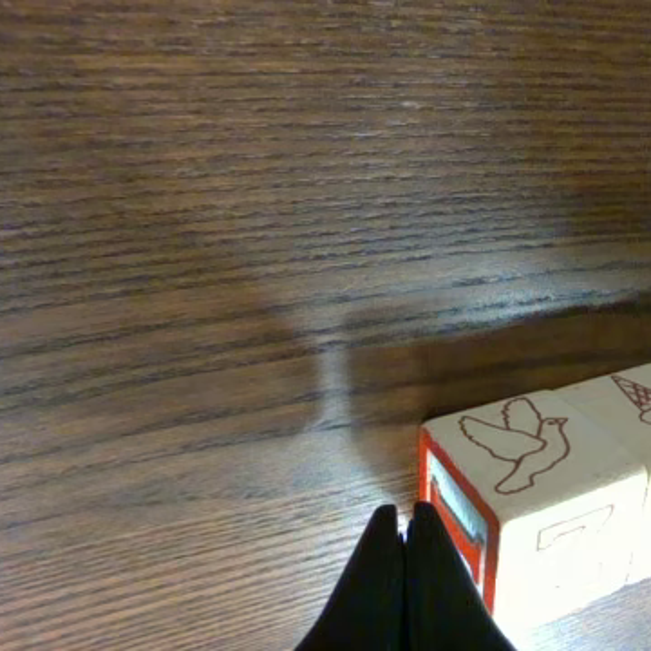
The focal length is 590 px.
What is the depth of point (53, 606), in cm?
9.8
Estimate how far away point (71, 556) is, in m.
0.096
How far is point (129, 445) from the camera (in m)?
0.093
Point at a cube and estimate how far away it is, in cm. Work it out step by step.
Location: (530, 480)
Endpoints: (486, 405), (601, 596)
Size in pixels = √((601 − 486)² + (596 − 405)²) = 223 px
Physical size ≈ 4.1 cm
Distance from the camera = focal length × physical size / size in pixels = 590 × 4.1 / 223 = 10.8 cm
